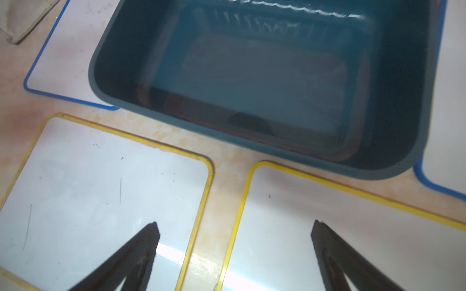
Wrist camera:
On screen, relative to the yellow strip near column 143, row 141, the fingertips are lower.
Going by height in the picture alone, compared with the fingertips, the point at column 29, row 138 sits higher.
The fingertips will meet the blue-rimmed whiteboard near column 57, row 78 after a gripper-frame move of 32.3 cm left, 5.3 cm up and 25.0 cm forward.
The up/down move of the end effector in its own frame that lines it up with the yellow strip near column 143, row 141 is 2.0 cm down.
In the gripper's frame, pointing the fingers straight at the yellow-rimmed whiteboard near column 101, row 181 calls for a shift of 19.5 cm left and 6.7 cm down.
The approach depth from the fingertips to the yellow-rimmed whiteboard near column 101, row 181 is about 12.7 cm.
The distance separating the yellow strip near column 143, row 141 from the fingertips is 21.0 cm.
